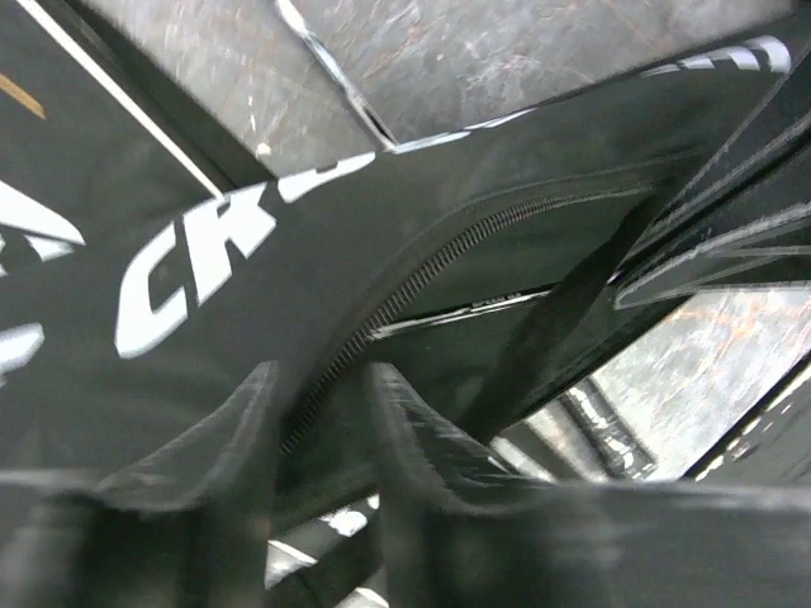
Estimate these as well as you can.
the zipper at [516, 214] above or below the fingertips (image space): above
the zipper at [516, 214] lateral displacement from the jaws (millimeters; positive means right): 69
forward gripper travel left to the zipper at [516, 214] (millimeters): 70
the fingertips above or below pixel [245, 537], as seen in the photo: above
